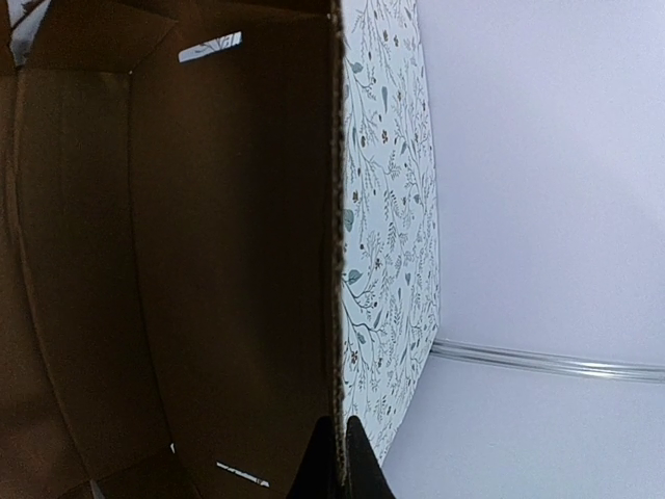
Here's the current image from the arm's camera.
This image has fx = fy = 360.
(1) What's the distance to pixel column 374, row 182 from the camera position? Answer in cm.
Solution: 36.6 cm
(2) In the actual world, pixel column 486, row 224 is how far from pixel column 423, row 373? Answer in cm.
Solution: 36.8 cm
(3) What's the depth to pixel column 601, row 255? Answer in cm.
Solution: 53.4 cm
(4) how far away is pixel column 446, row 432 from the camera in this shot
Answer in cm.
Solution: 60.7 cm
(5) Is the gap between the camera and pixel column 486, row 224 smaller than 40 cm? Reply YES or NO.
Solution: NO
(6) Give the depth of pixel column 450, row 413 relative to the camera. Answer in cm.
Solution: 64.7 cm
